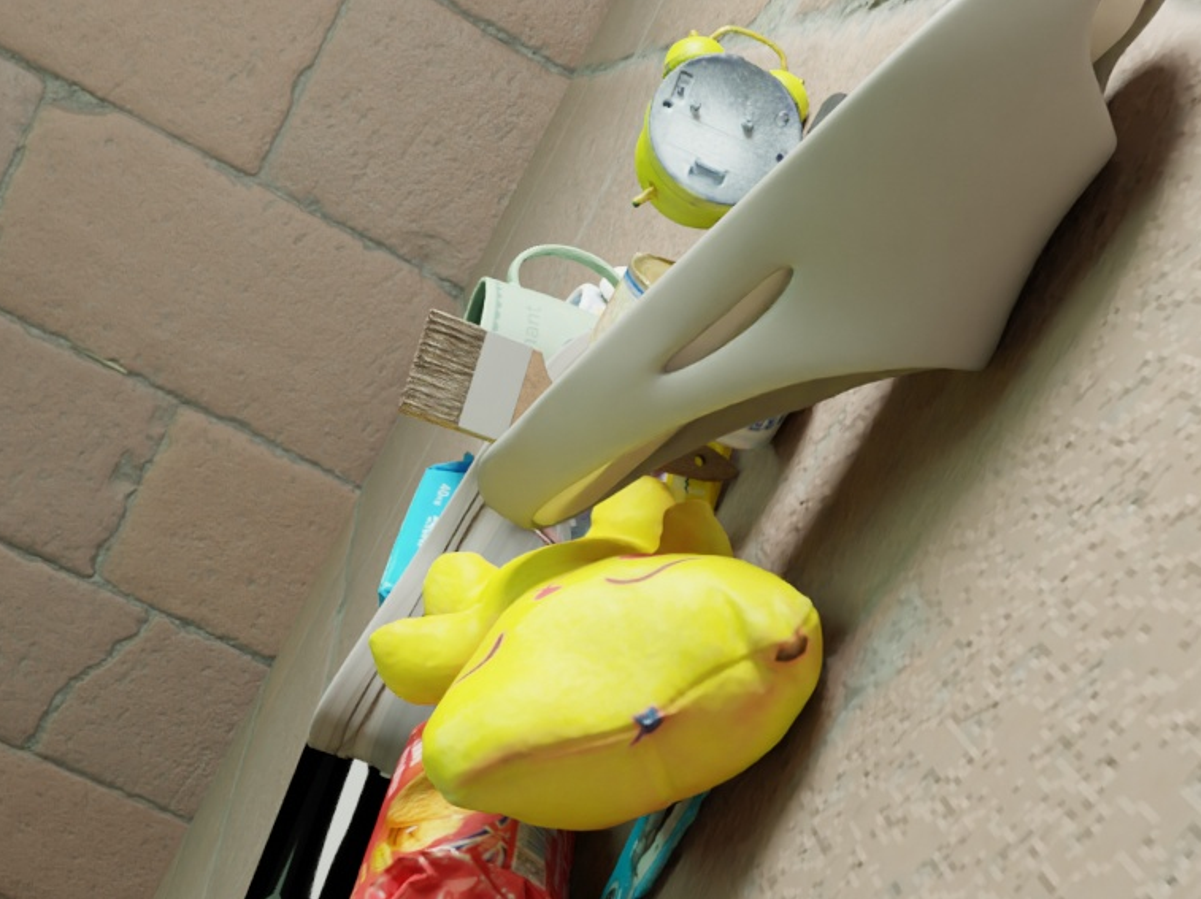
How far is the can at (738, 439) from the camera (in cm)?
58.0
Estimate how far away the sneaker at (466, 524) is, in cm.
68.5
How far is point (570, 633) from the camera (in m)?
0.462
